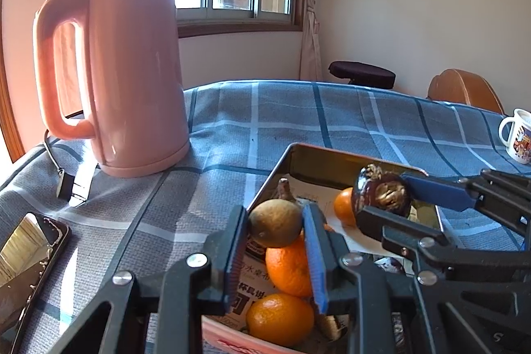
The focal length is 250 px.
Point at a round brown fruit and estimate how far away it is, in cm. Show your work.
Position in the image: (276, 221)
Endpoints: (275, 199), (275, 247)
Span in the image = 247 - 199 = 48 px
True span ~ 2.4 cm
Depth = focal length * true span / span in the image = 250 * 2.4 / 48 = 12.5 cm
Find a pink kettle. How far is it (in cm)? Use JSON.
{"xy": [134, 125], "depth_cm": 24.9}
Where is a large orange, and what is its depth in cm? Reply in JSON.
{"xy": [280, 319], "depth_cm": 11.1}
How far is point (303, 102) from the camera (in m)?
0.40
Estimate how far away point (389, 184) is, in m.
0.14
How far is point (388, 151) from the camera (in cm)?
33.7
